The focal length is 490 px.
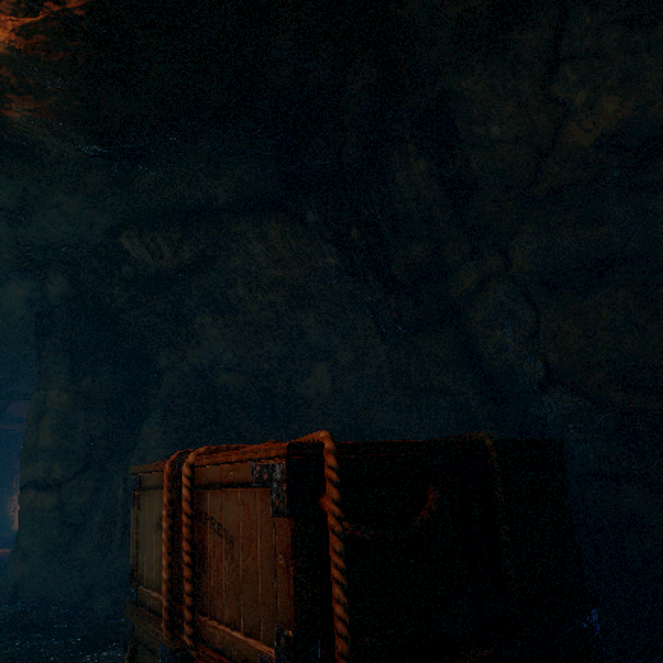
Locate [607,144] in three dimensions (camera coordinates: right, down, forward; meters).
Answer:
(2.38, -1.60, 4.33)

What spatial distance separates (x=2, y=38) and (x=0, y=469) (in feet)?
60.1

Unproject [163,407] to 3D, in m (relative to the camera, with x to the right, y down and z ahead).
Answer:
(-2.69, 1.22, 7.63)

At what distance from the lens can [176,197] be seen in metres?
6.39

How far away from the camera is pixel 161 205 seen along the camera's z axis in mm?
6581

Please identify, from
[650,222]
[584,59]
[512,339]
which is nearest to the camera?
[584,59]

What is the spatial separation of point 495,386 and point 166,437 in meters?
4.84

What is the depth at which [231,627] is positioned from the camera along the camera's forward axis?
199cm

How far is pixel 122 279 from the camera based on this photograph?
288 inches

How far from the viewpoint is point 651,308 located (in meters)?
4.09

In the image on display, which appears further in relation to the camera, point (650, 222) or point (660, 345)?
point (650, 222)

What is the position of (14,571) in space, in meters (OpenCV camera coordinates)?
(-4.89, 3.70, 7.21)

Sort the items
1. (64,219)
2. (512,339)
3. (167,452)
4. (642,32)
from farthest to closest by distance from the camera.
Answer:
(167,452), (64,219), (512,339), (642,32)

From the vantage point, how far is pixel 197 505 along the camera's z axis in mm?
2396

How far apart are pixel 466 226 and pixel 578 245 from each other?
121 cm

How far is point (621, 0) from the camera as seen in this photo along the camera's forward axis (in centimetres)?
369

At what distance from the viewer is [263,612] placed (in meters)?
1.81

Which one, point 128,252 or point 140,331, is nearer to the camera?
point 128,252

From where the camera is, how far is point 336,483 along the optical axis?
70.6 inches

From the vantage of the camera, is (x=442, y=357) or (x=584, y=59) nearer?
(x=584, y=59)

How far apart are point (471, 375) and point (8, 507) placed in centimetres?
1698

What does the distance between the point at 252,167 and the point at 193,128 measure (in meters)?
0.94

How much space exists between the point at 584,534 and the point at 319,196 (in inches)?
185
